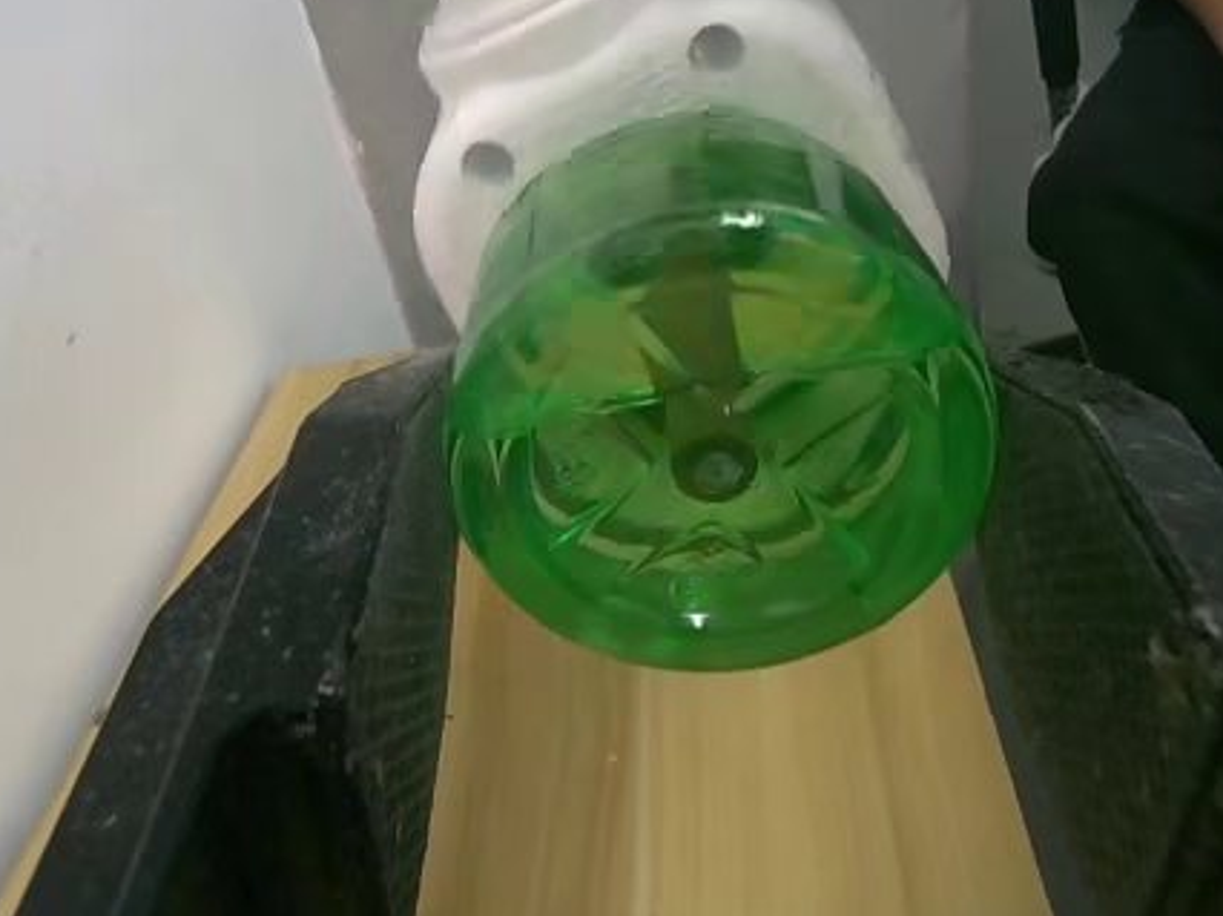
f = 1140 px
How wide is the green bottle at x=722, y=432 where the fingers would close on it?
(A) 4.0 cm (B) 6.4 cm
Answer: A
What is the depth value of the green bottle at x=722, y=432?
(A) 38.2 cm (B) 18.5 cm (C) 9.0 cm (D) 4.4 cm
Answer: C
